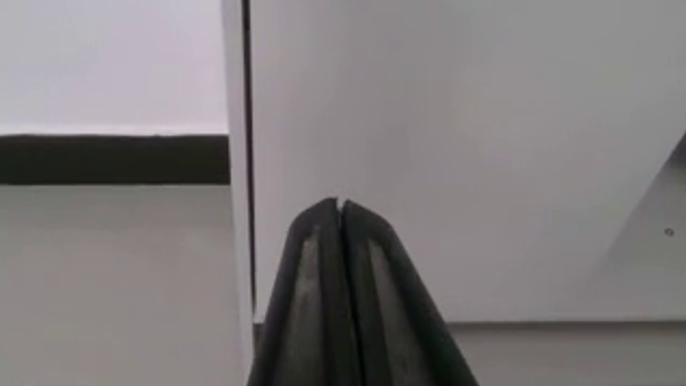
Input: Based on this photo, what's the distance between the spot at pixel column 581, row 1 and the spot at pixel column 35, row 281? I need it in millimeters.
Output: About 507mm
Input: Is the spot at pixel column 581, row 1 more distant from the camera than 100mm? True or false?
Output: True
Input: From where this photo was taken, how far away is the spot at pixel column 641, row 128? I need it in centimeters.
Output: About 36.5cm
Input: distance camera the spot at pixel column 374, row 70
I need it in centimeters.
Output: About 32.1cm
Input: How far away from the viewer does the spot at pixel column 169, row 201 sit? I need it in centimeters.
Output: About 67.8cm
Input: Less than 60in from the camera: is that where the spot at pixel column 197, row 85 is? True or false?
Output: True
